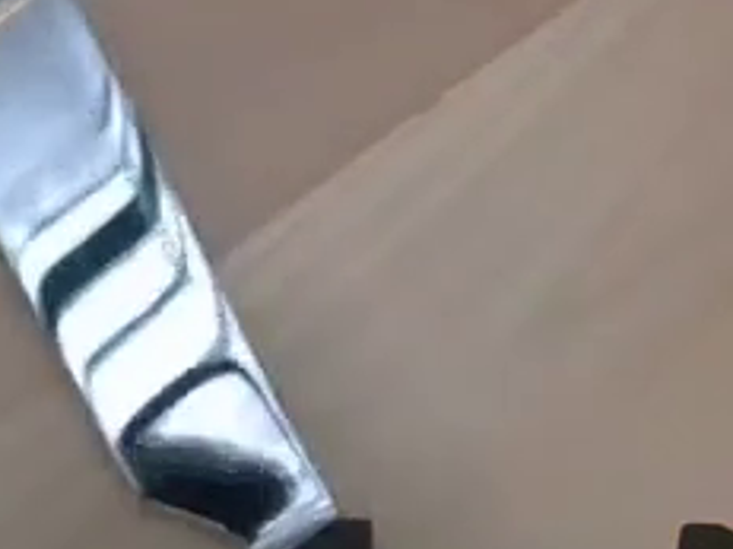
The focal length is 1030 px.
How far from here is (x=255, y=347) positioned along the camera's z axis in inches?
4.81

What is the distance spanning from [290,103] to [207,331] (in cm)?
3.1

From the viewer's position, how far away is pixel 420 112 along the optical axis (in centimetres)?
13.6

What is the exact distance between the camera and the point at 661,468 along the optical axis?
13.2 cm

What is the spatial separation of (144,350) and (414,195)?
3.9cm

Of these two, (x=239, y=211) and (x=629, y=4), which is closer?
(x=239, y=211)

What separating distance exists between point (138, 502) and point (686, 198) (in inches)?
3.31

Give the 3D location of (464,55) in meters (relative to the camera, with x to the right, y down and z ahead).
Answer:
(0.013, -0.029, 0.140)

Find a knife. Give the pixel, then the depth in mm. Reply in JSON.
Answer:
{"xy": [80, 255], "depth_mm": 120}

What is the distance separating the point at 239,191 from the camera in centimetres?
12.7

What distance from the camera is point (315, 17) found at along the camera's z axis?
0.445ft

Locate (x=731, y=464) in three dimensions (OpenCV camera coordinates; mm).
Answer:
(49, 26, 135)

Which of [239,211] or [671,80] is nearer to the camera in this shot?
[239,211]

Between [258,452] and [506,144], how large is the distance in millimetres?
52

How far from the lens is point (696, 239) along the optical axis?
0.142 m

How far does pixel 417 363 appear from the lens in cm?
12.7

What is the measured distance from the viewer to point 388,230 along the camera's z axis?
0.428 feet

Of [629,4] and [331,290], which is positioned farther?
[629,4]
